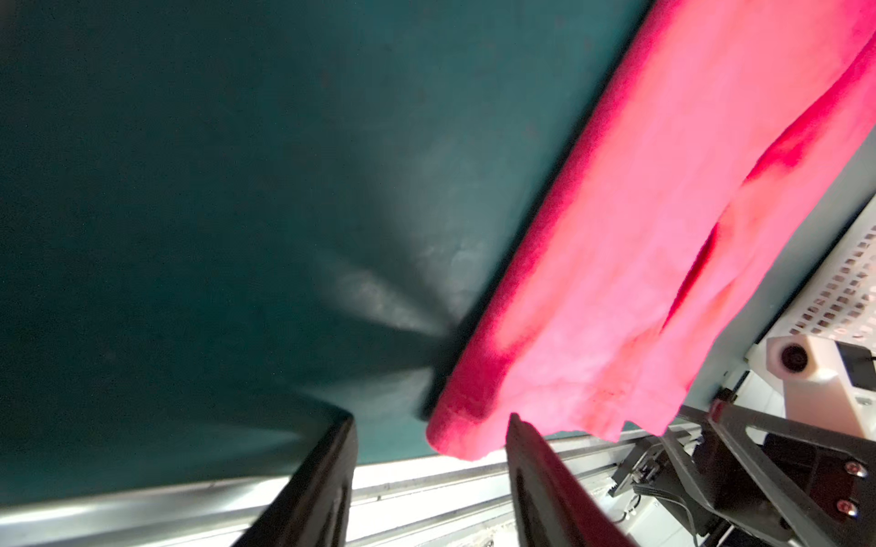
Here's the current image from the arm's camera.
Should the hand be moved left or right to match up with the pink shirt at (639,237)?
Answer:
Confirmed: right.
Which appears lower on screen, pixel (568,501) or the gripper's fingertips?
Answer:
In the camera image, pixel (568,501) appears lower than the gripper's fingertips.
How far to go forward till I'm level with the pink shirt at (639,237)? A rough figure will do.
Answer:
Still 5 cm.
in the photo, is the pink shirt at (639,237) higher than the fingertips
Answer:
Yes.
